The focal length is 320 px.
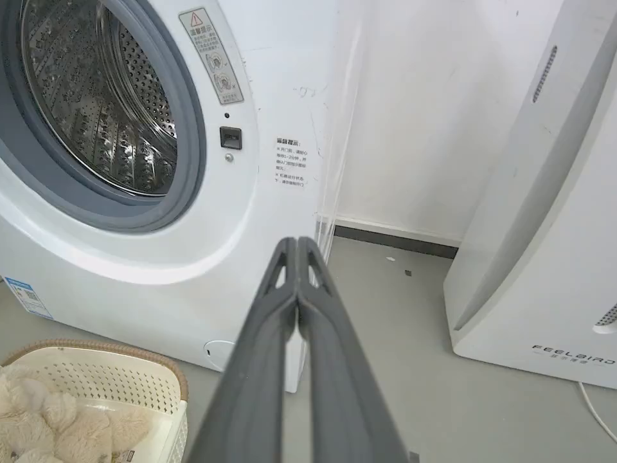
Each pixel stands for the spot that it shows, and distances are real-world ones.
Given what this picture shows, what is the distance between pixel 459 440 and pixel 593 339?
11.76 inches

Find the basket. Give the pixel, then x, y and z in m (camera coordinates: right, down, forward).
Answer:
[138, 380], at (-0.271, 0.238, 0.484)

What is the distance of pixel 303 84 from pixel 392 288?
691mm

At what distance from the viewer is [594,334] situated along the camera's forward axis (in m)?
0.560

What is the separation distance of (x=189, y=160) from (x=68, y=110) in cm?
34.0

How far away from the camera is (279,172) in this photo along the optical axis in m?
0.311

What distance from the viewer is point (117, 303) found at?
52.7 centimetres

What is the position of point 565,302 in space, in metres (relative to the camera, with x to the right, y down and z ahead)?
(0.422, 0.117, 0.531)

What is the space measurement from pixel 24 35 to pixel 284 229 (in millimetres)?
457

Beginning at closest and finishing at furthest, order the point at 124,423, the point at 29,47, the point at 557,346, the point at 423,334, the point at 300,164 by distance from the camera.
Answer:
1. the point at 300,164
2. the point at 29,47
3. the point at 124,423
4. the point at 557,346
5. the point at 423,334

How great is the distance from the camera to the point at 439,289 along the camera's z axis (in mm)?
859

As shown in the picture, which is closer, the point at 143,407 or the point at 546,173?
the point at 546,173

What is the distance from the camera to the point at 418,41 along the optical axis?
65.1cm

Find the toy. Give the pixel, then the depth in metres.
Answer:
(41, 418), 0.380 metres

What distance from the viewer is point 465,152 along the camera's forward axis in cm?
76.0

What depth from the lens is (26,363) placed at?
1.479ft

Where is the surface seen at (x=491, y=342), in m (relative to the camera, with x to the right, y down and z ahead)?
(0.361, 0.219, 0.637)

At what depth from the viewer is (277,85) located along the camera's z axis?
26.4 centimetres
